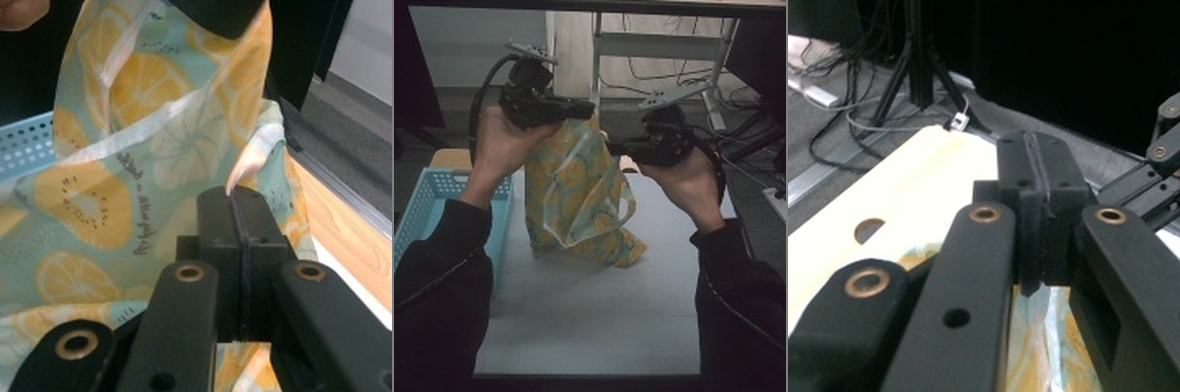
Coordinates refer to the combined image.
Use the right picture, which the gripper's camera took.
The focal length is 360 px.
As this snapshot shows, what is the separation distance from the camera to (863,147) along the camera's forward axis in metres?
1.476

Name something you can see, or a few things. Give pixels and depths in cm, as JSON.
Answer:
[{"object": "pale wooden board", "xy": [821, 246], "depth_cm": 49.7}]

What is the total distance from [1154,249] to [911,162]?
0.579 metres

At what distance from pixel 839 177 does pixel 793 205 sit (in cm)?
18.7

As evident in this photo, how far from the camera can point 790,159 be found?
4.650 ft

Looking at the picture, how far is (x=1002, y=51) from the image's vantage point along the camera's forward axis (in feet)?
4.538

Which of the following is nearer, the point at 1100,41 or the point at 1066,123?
the point at 1100,41

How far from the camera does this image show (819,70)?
5.877ft

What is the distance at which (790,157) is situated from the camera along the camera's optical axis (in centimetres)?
142.6

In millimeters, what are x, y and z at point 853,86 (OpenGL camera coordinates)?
(-618, 527, -1725)

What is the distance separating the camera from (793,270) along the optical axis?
469 millimetres

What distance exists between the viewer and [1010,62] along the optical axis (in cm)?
139.7

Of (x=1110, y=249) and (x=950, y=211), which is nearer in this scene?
(x=1110, y=249)

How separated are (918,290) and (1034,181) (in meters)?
0.041

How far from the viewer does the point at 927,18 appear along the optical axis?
1345 mm

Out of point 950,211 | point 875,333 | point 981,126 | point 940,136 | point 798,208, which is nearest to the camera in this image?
point 875,333

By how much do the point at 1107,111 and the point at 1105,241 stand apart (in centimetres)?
136.1

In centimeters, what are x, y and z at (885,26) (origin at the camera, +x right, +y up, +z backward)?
(-42.8, 73.6, -156.1)
